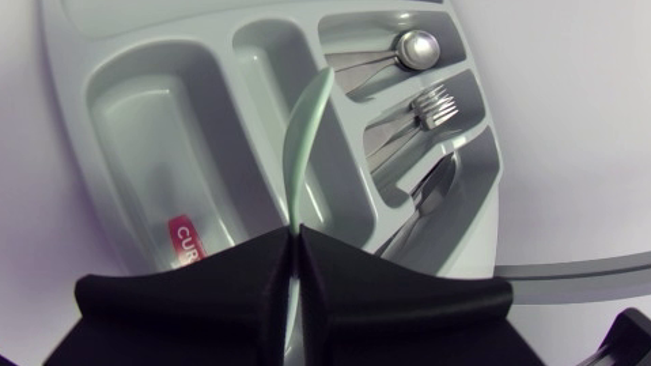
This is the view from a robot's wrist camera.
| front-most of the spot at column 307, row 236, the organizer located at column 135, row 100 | spot at column 307, row 236 |
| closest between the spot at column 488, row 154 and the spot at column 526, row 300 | spot at column 488, row 154 |
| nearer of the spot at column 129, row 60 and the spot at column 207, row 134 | spot at column 129, row 60 |
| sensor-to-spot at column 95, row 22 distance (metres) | 0.107 |
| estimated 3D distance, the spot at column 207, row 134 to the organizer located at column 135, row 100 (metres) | 0.040 |
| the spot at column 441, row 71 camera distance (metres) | 0.263 |
